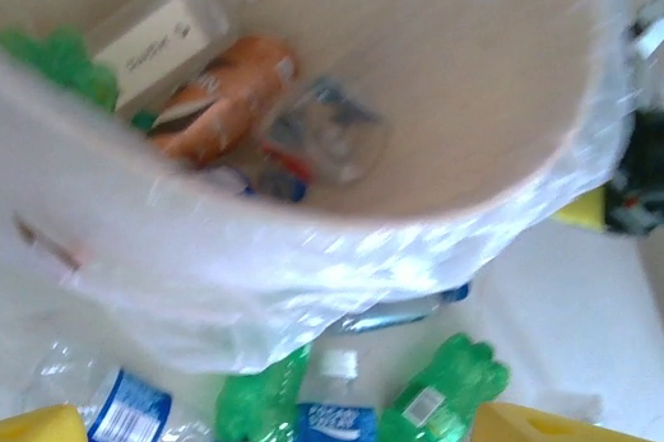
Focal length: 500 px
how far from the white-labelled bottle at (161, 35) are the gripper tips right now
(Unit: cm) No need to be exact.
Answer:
28
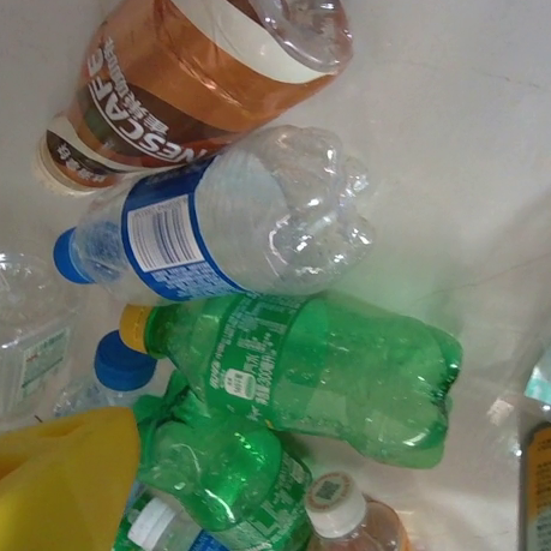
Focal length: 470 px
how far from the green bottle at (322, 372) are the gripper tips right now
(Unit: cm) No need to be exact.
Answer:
9
